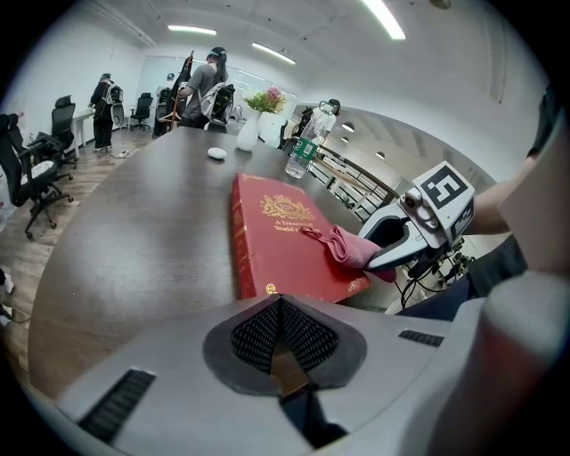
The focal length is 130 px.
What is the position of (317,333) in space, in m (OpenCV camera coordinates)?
(0.019, 0.058, 0.061)

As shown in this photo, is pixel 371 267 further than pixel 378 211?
No

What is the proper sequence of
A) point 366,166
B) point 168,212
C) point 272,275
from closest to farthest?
point 272,275
point 168,212
point 366,166

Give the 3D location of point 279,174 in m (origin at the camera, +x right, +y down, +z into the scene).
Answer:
(-0.014, -0.217, 0.519)

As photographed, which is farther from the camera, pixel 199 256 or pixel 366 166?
pixel 366 166

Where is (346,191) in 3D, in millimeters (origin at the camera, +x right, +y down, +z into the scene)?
(1400, -785, 2708)

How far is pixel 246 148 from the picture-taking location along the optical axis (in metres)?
0.594

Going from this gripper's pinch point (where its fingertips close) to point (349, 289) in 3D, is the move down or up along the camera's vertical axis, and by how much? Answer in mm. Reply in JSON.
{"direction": "down", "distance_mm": 23}

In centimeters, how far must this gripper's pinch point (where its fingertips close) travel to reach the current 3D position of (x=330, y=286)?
5.8

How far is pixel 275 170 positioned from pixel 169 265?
1.678ft

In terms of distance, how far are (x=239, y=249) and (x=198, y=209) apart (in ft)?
0.411

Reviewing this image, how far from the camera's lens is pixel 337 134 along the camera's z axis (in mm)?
4030

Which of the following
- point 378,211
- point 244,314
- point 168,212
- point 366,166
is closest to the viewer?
point 244,314

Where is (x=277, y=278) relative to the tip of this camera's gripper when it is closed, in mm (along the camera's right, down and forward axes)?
(-13, -4, 17)

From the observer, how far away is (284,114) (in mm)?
3913

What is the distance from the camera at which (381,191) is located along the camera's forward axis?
2225 mm

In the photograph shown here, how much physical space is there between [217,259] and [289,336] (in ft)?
0.408

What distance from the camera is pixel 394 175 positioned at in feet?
10.701

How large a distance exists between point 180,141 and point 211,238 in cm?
54.9

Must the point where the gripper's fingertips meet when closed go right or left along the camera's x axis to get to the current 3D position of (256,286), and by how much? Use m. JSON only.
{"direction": "left", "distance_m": 0.032}

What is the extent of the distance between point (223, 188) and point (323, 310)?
0.304 m

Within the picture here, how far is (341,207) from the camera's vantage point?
1.739 ft

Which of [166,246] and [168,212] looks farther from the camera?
[168,212]

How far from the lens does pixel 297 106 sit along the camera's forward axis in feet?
12.846

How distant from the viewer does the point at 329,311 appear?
6.9cm

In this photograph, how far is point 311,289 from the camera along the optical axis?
129mm

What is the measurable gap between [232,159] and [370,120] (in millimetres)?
4746
